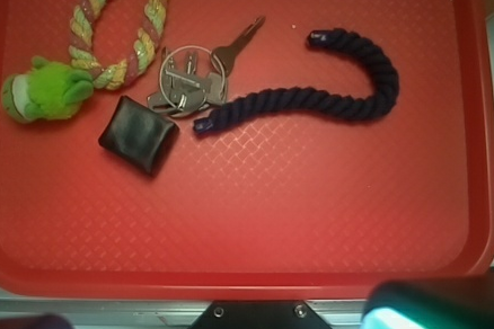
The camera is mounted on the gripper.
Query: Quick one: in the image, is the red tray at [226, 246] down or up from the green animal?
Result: down
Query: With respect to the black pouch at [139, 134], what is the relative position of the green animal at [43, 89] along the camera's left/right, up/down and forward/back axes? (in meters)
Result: 0.069 left; 0.033 up; 0.006 back
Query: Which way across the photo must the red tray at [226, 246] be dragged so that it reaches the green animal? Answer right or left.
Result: left
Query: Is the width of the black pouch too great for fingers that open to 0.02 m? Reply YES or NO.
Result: YES
